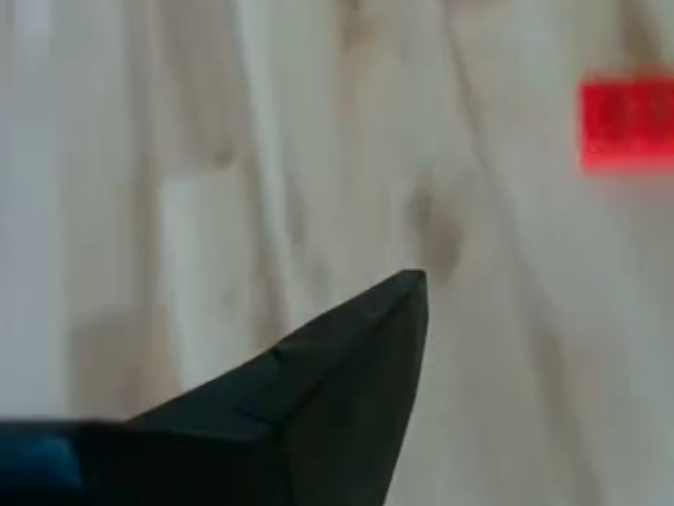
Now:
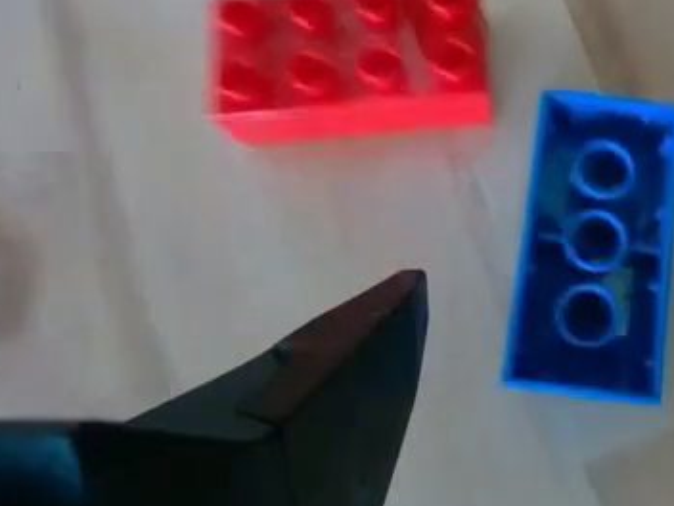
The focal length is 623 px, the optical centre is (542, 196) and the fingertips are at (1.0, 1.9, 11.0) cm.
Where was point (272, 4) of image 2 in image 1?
[615, 91]
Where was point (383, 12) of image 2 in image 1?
out of view
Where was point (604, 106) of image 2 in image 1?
out of view
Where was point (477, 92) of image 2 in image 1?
out of view
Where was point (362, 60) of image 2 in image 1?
[671, 128]
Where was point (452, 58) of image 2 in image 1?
out of view
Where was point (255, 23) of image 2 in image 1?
[604, 102]
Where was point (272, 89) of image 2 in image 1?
[617, 141]
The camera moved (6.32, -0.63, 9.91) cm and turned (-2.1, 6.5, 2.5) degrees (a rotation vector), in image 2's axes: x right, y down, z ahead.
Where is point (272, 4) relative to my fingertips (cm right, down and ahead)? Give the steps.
Match in image 1: (615, 91)
Lens distortion: small
Without the rotation = (615, 91) rotated by (2.1, -6.5, -2.5) degrees = (539, 67)
Shift in x = 539 - 272 = 267 px
Pixels from centre = 539 - 542 = -3 px
Depth = (focal length * move right - pixels from centre * move ahead) / shift = (623 * 6.32 - (-3) * 9.91) / 267 = (3937.36 - (-29.73)) / 267 = 3967.09 / 267 = 14.9 cm
Right of the camera = (x - centre x) * depth / focal length = (272 - 542) * 14.9 / 623 = -6.5 cm
Down from the camera = (y - centre y) * depth / focal length = (4 - 196) * 14.9 / 623 = -4.6 cm
From the fingertips = (right, down, depth) - fingertips = (-6.5, -4.6, 14.9) - (1.0, 1.9, 11.0) = (-7.5, -6.5, 3.9) cm
Between the fingers? no
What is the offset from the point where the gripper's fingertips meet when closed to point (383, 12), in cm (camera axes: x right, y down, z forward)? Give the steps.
Match in image 1: out of view, so can't triangulate
Depth ≈ 14.4 cm
Right of the camera = (x - centre x) * depth / focal length = (383 - 542) * 14.4 / 623 = -3.7 cm
Down from the camera = (y - centre y) * depth / focal length = (12 - 196) * 14.4 / 623 = -4.3 cm
From the fingertips = (right, down, depth) - fingertips = (-3.7, -4.3, 14.4) - (1.0, 1.9, 11.0) = (-4.7, -6.2, 3.4) cm
Between the fingers? no
